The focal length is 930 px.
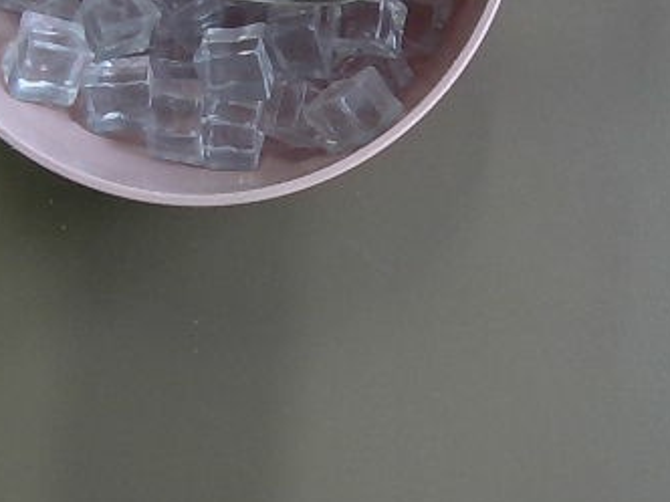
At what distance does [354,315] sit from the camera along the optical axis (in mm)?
382

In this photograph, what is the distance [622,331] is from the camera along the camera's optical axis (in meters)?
0.374

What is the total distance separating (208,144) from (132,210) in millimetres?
67

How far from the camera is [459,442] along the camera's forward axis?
0.379 m

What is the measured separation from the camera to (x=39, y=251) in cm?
39.3

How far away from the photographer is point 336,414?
1.256 feet

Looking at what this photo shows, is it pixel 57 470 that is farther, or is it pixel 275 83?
pixel 57 470

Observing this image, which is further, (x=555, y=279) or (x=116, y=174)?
(x=555, y=279)

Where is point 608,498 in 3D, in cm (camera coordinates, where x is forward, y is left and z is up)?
(37.4, -11.0, -10.0)

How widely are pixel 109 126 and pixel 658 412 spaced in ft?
0.791

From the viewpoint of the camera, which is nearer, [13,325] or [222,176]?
[222,176]

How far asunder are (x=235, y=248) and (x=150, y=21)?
10.0 cm

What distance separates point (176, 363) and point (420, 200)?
120 mm

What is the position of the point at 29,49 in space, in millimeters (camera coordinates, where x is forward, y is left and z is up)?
(324, 104, 69)

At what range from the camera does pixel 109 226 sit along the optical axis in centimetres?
39.1

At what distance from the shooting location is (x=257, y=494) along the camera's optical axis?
385mm

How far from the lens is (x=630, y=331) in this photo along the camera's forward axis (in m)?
0.373

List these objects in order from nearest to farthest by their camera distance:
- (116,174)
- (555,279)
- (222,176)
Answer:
(116,174) < (222,176) < (555,279)

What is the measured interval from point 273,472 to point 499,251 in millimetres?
129

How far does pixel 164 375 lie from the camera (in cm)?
38.8

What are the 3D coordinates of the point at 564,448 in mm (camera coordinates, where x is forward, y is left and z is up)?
(375, -93, -80)

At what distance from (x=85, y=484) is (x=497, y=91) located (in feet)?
0.763

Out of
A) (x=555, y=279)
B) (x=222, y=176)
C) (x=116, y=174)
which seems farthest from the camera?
(x=555, y=279)
